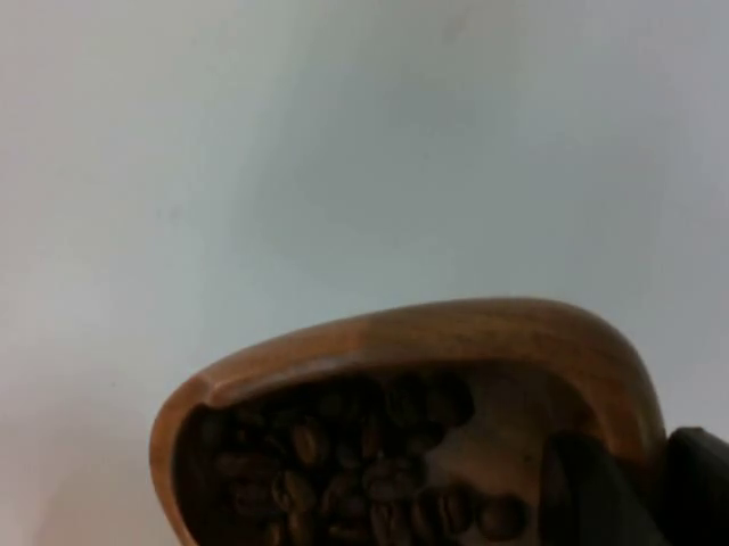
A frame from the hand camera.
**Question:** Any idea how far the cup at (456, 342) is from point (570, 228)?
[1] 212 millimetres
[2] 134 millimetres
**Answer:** [1]

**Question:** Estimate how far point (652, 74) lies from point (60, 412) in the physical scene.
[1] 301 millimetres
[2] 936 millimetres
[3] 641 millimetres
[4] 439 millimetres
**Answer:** [1]

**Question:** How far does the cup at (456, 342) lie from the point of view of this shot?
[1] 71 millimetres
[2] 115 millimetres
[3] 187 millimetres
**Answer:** [2]

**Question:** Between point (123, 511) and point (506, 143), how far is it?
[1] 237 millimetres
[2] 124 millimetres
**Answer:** [1]

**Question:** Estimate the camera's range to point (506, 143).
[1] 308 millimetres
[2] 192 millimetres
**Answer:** [1]

